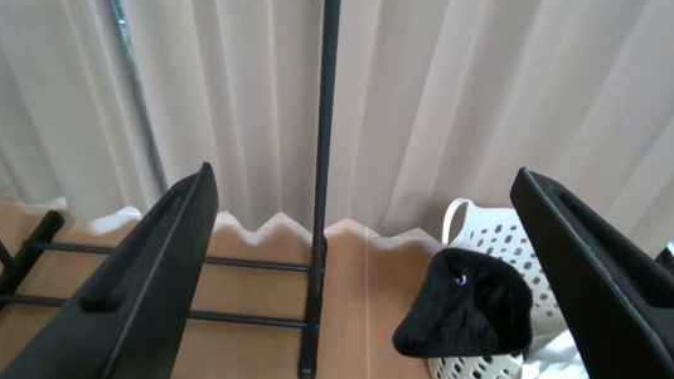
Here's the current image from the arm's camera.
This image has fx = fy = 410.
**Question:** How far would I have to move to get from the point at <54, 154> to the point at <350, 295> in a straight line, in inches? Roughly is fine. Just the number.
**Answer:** 32

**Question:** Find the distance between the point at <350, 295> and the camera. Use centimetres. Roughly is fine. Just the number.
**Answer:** 106

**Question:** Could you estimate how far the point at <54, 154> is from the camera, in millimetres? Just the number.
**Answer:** 993

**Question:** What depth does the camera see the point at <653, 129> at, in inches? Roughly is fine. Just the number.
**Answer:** 36

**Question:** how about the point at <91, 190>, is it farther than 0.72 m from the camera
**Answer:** yes

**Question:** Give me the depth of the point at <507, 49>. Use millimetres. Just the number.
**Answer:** 805

